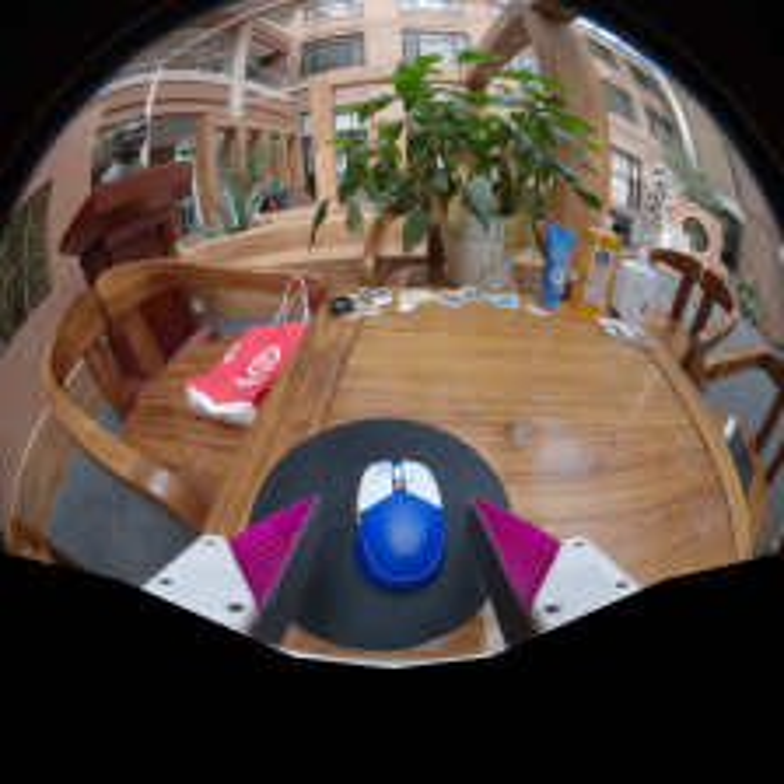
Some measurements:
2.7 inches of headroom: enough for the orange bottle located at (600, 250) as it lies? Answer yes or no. No.
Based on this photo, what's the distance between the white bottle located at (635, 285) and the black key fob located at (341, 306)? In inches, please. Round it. 22 inches.
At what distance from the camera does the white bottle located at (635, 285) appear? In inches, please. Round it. 17 inches.
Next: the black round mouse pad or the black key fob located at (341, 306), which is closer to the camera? The black round mouse pad.
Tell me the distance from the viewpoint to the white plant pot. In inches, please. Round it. 34 inches.
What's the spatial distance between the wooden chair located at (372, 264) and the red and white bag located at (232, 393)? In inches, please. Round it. 20 inches.
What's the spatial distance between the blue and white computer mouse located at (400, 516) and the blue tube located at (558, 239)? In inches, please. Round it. 20 inches.
